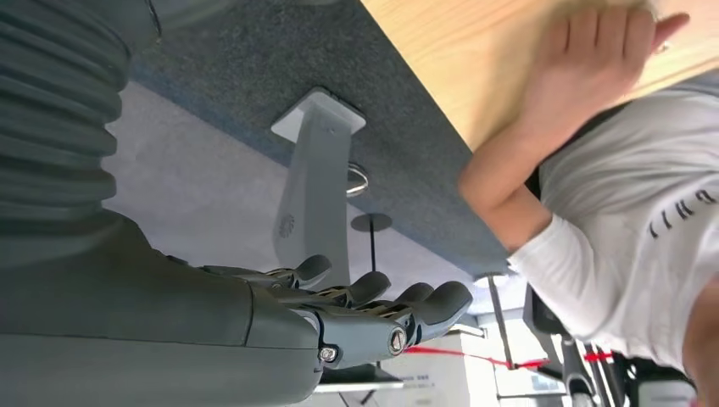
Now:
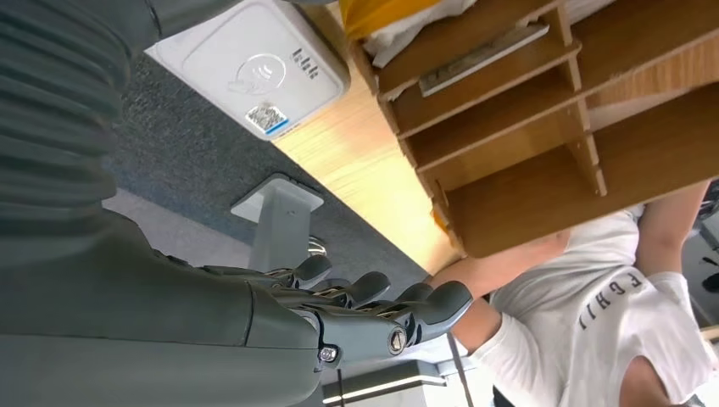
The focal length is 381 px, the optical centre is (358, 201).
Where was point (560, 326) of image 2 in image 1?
[623, 230]
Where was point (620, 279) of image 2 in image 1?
[710, 187]
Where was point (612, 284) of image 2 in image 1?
[700, 192]
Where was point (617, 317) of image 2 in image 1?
[700, 230]
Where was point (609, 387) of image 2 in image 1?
[678, 302]
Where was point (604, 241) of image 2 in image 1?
[692, 138]
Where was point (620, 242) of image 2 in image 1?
[714, 141]
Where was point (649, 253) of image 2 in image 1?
out of view
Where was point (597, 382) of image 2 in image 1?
[663, 296]
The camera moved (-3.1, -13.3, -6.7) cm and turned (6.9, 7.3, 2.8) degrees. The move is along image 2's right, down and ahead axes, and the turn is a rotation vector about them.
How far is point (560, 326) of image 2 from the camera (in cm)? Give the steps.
Same point in image 1: (623, 230)
Lens distortion: small
Corrected for the turn = (623, 230) rotated by (-6.9, -7.3, -2.8) degrees = (562, 262)
Disparity in y = 262 − 326 = -64 px
Pixels from centre = 262 − 201 = 61 px
Depth = (focal length × move down − pixels from centre × move ahead) / disparity = (381 × (-13.3) − 61 × (-6.7)) / (-64) = (-5067.3 − (-408.7)) / (-64) = -4658.6 / (-64) = 72.8 cm
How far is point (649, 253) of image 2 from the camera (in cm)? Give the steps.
Same point in image 1: out of view, so can't triangulate
Estimated depth ≈ 82.0 cm
